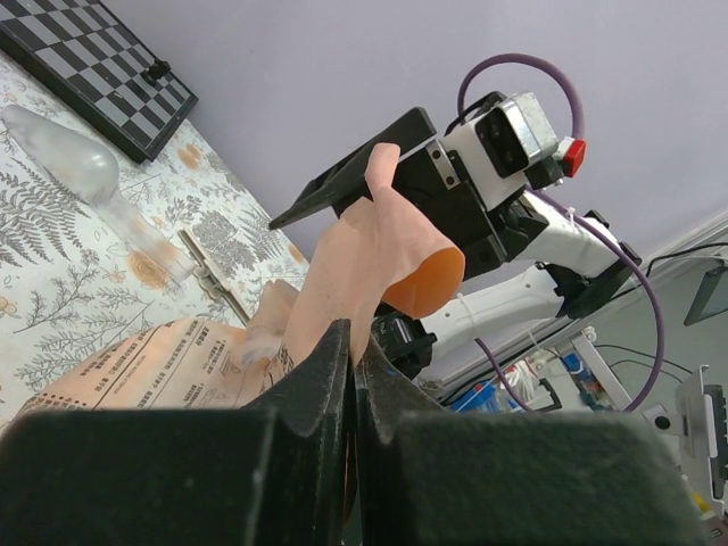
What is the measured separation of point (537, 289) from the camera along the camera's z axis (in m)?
0.598

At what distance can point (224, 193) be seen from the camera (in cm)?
71.0

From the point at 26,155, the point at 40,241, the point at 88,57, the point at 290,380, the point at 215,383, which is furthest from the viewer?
the point at 88,57

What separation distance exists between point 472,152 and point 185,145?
1.775ft

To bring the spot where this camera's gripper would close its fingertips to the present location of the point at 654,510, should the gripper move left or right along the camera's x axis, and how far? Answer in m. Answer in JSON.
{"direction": "right", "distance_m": 0.021}

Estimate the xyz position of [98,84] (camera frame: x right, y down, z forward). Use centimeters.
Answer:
(-31.8, -23.8, 54.6)

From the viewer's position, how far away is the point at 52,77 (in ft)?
1.593

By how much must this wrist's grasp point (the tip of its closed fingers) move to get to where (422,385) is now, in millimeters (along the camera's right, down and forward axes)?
(143, 208, 788)

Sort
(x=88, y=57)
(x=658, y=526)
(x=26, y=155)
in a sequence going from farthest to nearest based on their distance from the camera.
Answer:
(x=88, y=57) > (x=26, y=155) > (x=658, y=526)

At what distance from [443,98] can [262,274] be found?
429mm

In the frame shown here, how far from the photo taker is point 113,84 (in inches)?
22.67

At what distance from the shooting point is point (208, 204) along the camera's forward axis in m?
0.647

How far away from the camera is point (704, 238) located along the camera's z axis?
76.6 centimetres

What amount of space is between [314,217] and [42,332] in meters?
0.574

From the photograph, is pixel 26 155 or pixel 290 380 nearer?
pixel 290 380

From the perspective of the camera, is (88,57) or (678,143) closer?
(88,57)

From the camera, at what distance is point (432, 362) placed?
93.7cm

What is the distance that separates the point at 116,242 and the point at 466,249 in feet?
1.120

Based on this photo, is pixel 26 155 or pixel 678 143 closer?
pixel 26 155

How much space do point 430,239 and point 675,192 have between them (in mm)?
826

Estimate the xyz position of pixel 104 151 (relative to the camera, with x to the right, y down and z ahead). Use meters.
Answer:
(-0.248, -0.124, 0.437)

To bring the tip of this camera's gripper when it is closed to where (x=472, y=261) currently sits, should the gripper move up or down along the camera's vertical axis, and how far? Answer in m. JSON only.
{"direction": "up", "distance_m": 0.029}

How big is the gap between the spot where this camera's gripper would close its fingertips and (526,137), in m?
0.178

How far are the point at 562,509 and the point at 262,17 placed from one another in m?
0.864

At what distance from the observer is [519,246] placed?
411 mm

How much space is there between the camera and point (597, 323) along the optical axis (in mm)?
853

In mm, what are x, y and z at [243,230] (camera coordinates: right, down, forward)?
(-171, -72, 688)
